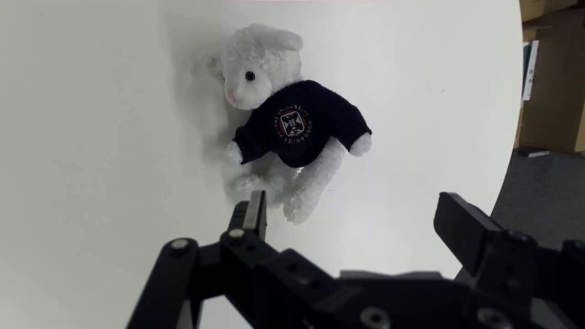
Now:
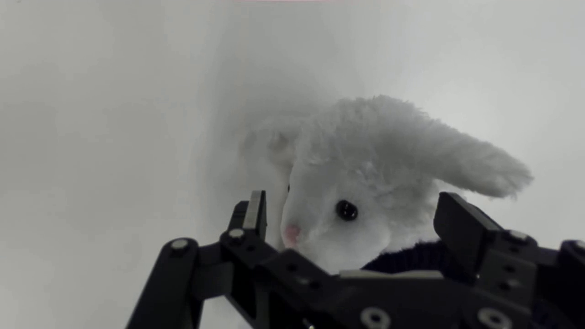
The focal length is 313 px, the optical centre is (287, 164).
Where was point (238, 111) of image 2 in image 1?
[184, 50]
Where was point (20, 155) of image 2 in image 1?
[70, 101]
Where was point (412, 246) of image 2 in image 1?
[283, 88]
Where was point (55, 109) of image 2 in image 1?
[82, 70]
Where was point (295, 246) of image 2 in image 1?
[233, 98]
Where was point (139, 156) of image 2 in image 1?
[137, 87]
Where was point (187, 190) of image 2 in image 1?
[170, 101]
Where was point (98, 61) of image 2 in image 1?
[99, 38]
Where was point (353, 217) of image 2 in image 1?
[253, 78]
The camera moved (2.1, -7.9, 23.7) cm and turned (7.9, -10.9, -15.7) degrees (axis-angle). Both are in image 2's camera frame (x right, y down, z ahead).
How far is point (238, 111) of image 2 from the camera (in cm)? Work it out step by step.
In image 1: (184, 50)
Lens distortion: small
With the camera's turn undone = (184, 50) rotated by (-7.9, 10.9, 15.7) degrees = (275, 86)
Disparity in x = 275 - 238 = 37 px
Pixels from centre = 275 - 287 = -12 px
Depth = (focal length * move right - pixels from centre * move ahead) / disparity = (313 * 2.1 - (-12) * 23.7) / 37 = (657.3 - (-284.4)) / 37 = 941.7 / 37 = 25.5 cm
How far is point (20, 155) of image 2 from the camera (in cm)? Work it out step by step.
In image 1: (70, 101)
Lens distortion: small
With the camera's turn undone = (70, 101) rotated by (-7.9, 10.9, 15.7) degrees = (168, 107)
Disparity in x = 168 - 20 = 148 px
Pixels from centre = 168 - 287 = -119 px
Depth = (focal length * move right - pixels from centre * move ahead) / disparity = (313 * 2.1 - (-119) * 23.7) / 148 = (657.3 - (-2820.3)) / 148 = 3477.6 / 148 = 23.5 cm
